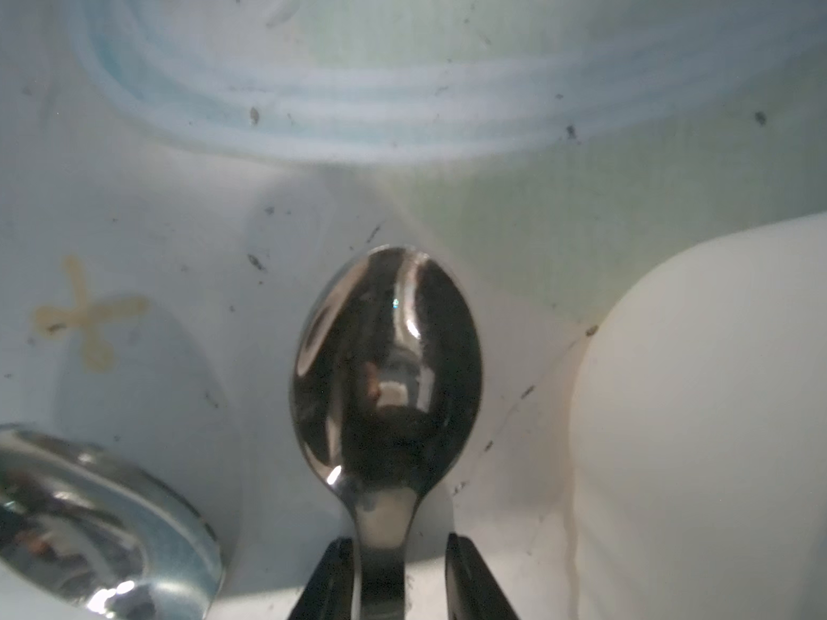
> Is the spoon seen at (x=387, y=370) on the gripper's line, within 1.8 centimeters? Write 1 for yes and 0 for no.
0
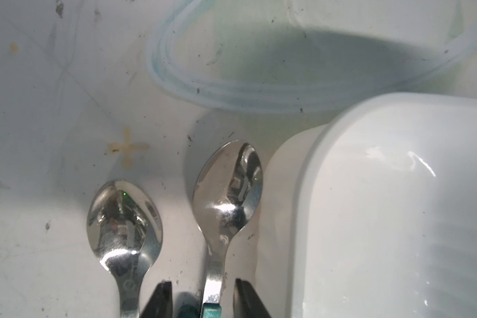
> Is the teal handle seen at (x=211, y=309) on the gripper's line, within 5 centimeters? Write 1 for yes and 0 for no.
0
